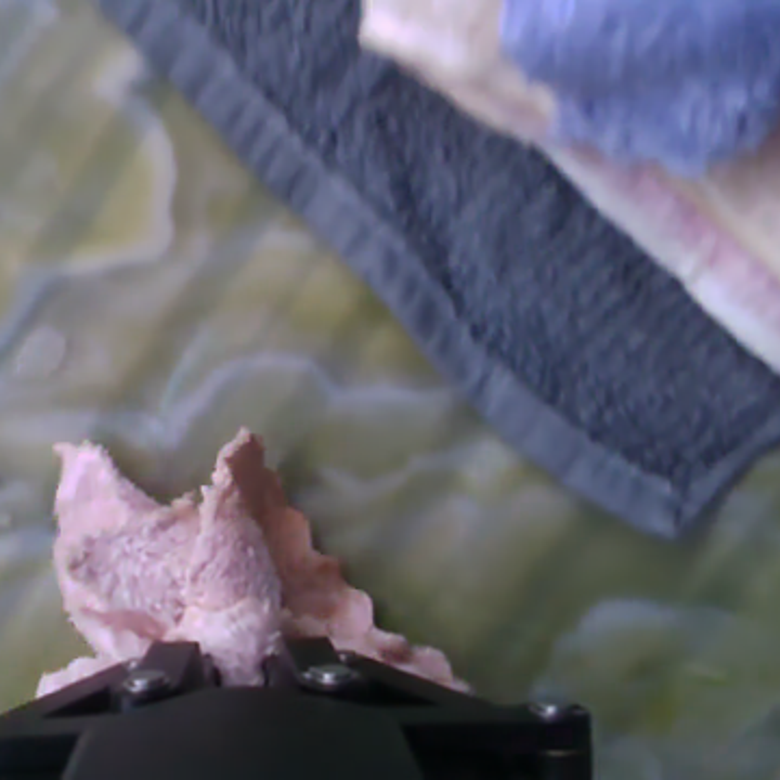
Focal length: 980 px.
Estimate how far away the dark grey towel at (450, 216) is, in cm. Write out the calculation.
Physical span ≈ 5.0 cm
Opposite edges: (384, 301), (510, 141)
Span in the image = √((510 − 384)² + (301 − 141)²) = 204 px
Depth = focal length × physical span / span in the image = 980 × 5.0 / 204 = 24.0 cm
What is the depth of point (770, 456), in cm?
25.7
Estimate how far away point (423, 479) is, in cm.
26.5
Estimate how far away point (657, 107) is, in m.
0.19
